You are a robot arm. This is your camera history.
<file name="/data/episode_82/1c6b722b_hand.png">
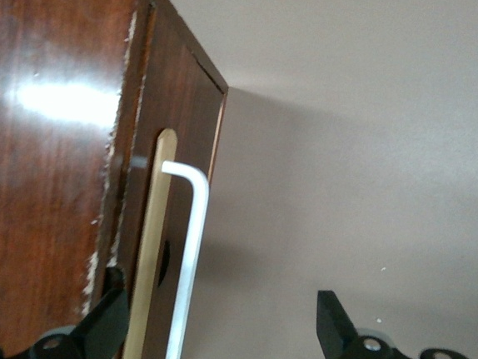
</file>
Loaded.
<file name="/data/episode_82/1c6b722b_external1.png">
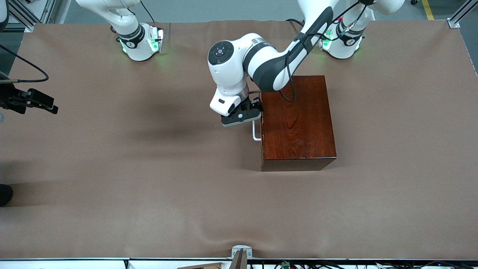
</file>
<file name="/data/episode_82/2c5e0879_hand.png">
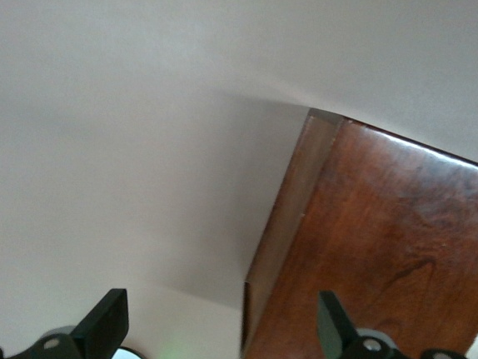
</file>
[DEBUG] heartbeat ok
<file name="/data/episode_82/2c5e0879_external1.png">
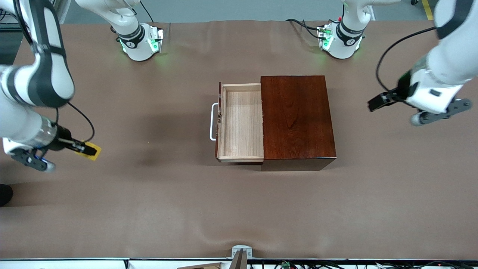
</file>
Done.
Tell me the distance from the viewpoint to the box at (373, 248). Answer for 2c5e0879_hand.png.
around 0.360 m
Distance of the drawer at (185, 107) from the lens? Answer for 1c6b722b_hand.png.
around 0.242 m
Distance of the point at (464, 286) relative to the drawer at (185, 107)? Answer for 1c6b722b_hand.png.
around 0.322 m
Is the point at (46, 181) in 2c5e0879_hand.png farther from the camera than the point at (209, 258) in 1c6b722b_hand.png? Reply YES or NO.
YES
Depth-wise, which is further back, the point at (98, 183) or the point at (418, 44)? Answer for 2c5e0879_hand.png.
the point at (98, 183)
